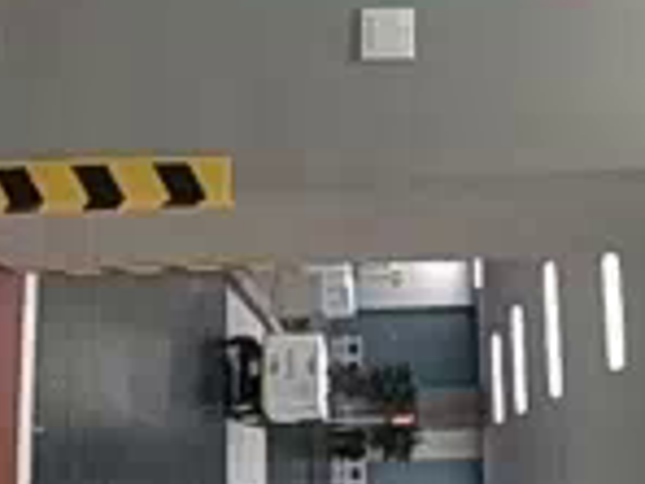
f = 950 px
The 3D distance between the spot at pixel (19, 398) and the spot at pixel (111, 215) comes to 1.04 m.
Of the spot at pixel (612, 176) and the spot at pixel (603, 298), nearest the camera position is the spot at pixel (612, 176).
The picture puts the spot at pixel (19, 398) at a depth of 3.02 m.
The spot at pixel (586, 359) is farther from the camera than the spot at pixel (176, 89) by 5.10 m.
As the crow flies, the spot at pixel (612, 176) to the spot at pixel (359, 364) is 9.90 m.
Straight-line distance, the spot at pixel (586, 359) to the spot at pixel (603, 298): 0.78 m.
The spot at pixel (111, 215) appears at a camera distance of 2.29 m.
The spot at pixel (359, 364) appears at a camera distance of 11.86 m.
